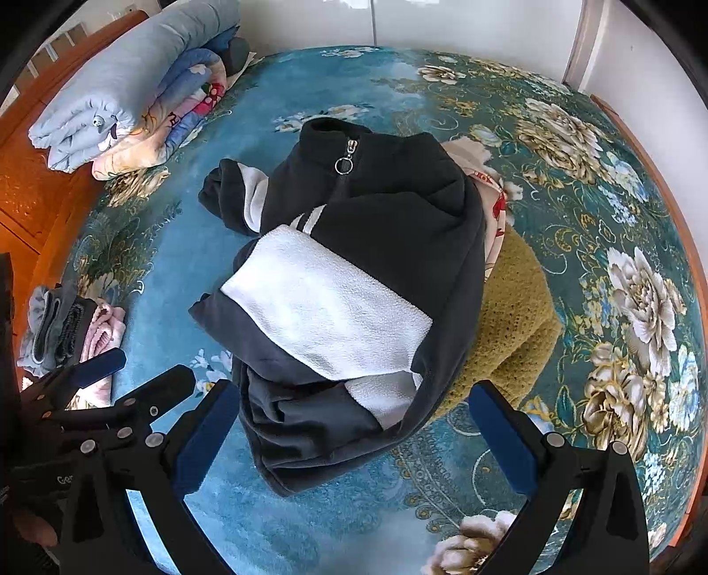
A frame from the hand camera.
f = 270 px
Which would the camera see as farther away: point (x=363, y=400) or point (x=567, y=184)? Point (x=567, y=184)
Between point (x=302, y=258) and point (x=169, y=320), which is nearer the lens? Point (x=302, y=258)
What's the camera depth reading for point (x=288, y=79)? 64.9 centimetres
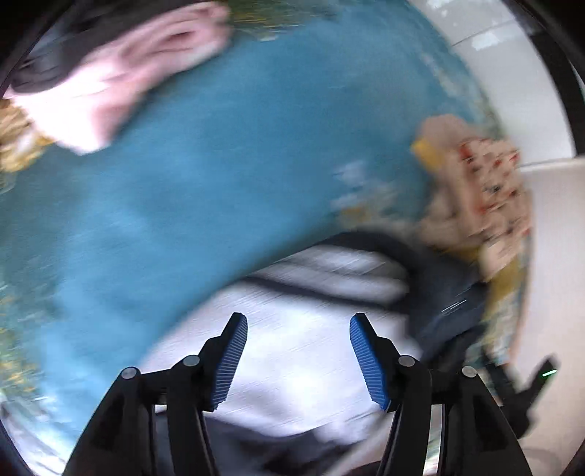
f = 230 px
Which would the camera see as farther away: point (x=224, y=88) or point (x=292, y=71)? Point (x=292, y=71)
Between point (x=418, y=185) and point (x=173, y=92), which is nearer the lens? Point (x=173, y=92)
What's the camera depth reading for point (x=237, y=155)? 19.5 centimetres
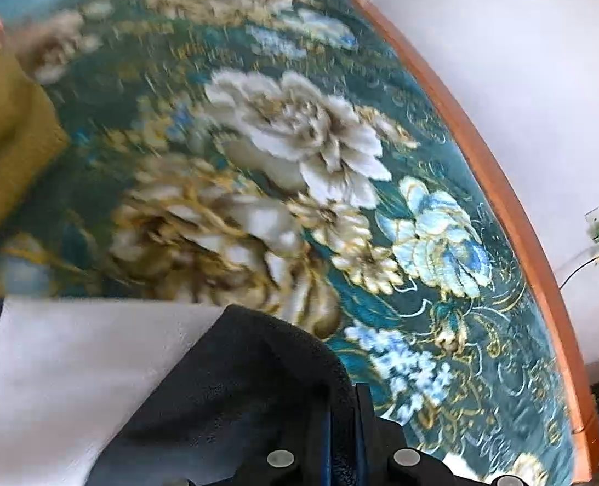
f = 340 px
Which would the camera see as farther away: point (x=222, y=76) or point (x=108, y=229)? Point (x=222, y=76)
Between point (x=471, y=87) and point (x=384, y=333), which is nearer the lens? Point (x=384, y=333)
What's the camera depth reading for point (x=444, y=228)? 48.7 centimetres
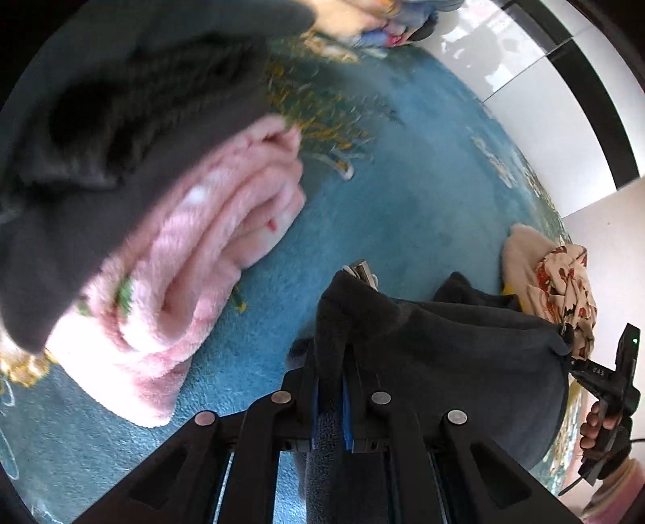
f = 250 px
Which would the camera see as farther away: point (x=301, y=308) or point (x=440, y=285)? Point (x=440, y=285)
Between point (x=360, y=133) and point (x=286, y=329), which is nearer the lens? Point (x=286, y=329)
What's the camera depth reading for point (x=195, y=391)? 14.4 centimetres
